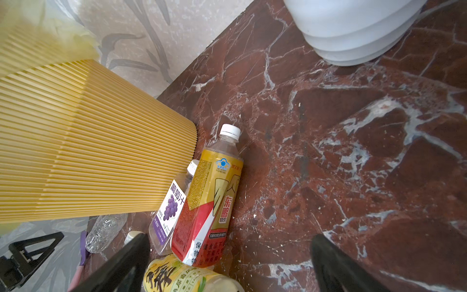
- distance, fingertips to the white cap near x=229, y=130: 7 inches
